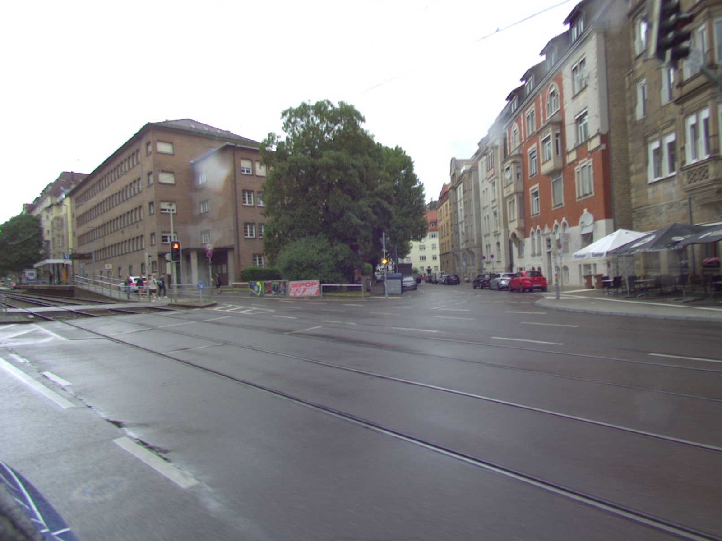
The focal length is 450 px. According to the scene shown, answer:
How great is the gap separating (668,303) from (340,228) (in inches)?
885

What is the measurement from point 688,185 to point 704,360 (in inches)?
636

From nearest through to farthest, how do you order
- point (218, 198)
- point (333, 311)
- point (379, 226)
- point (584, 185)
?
point (333, 311) < point (584, 185) < point (379, 226) < point (218, 198)

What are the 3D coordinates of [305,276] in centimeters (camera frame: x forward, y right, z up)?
(3074, -373, -41)

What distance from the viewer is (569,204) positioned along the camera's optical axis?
32.4 m

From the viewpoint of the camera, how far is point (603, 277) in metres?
27.8

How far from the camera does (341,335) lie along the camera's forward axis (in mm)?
10369

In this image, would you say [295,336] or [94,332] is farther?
[94,332]

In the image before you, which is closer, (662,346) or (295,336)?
(662,346)

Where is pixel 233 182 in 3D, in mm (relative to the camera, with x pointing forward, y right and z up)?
(47467, -13201, 8873)

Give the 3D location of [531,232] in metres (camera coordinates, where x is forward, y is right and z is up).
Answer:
(40.81, 15.76, 3.41)

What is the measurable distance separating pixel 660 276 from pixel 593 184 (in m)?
11.1

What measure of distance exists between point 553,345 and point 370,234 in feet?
89.3

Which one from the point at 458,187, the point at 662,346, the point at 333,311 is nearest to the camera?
the point at 662,346

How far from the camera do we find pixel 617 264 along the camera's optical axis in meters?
27.3

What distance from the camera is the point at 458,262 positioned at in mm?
77939

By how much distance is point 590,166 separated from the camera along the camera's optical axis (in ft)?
95.4

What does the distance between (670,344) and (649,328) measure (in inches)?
81.2

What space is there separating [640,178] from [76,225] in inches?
3464

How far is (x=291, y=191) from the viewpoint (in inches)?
1407

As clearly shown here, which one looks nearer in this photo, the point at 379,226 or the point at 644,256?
the point at 644,256

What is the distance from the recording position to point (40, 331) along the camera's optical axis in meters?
14.0

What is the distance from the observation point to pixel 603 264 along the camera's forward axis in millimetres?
27802
